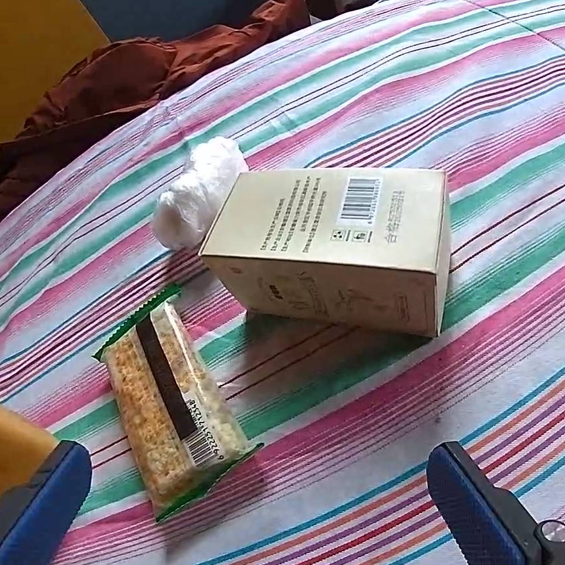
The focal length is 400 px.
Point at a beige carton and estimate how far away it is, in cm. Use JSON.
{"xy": [336, 249], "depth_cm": 14.1}
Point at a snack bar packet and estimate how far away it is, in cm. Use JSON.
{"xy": [173, 397], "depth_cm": 17.4}
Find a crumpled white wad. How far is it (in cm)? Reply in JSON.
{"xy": [202, 191], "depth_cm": 21.3}
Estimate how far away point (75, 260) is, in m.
0.281
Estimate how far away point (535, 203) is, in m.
0.166
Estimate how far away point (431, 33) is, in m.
0.256
